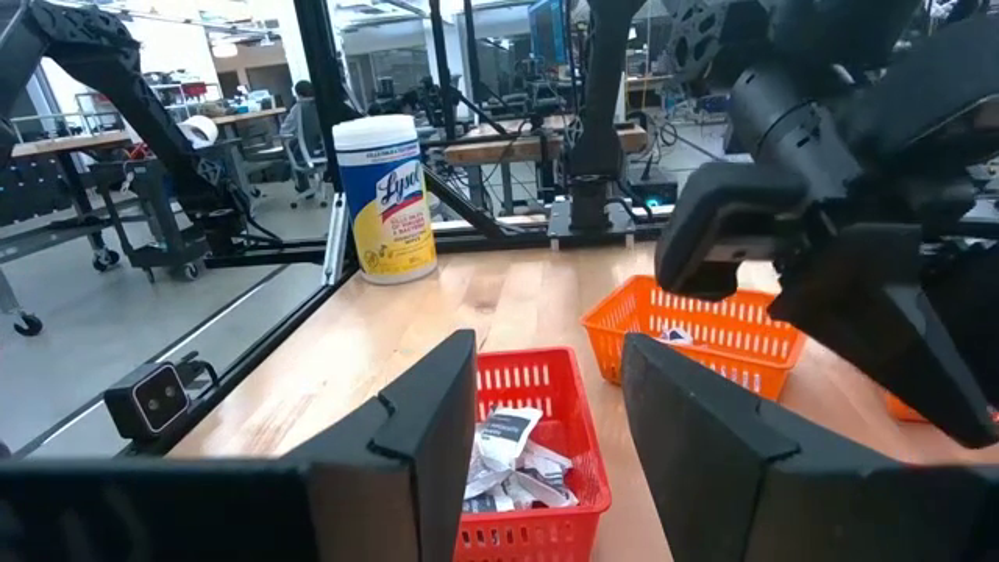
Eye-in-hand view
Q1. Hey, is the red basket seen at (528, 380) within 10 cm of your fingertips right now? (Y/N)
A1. N

